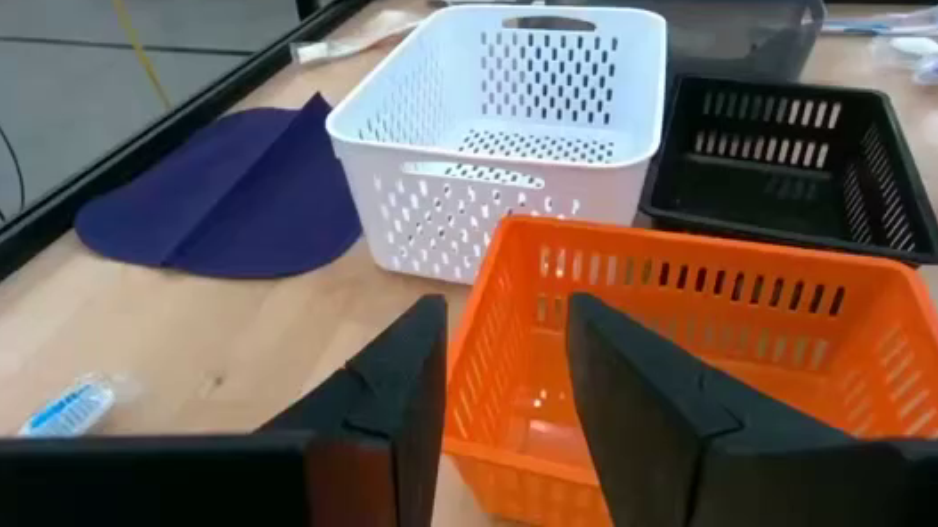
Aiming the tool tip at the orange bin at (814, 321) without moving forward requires 13.2cm to the right and 6.1cm down.
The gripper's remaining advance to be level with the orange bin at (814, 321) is 9.9cm.
